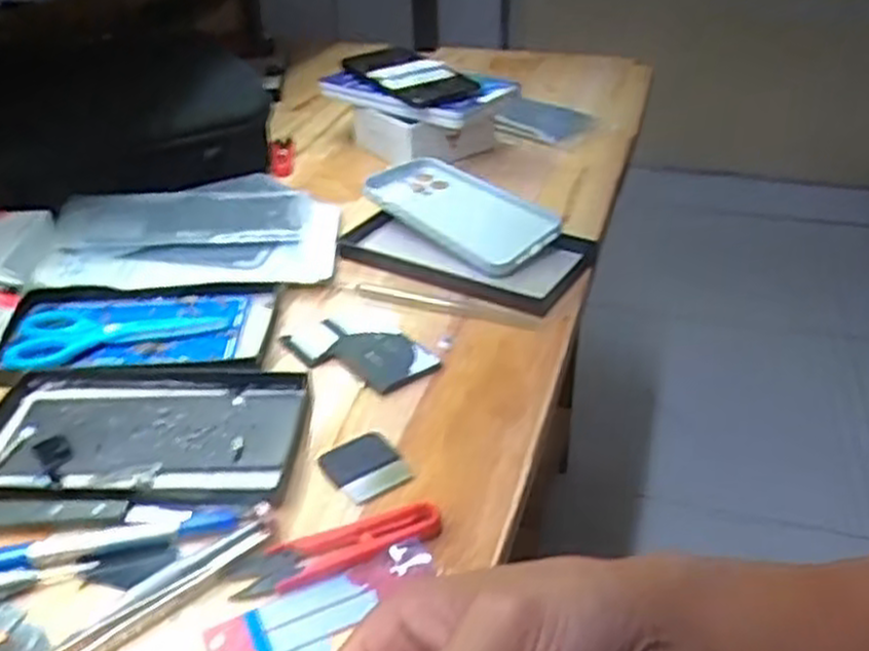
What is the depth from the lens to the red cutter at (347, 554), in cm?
39.1
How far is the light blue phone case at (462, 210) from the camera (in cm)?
66.8
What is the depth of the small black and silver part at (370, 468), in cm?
44.7
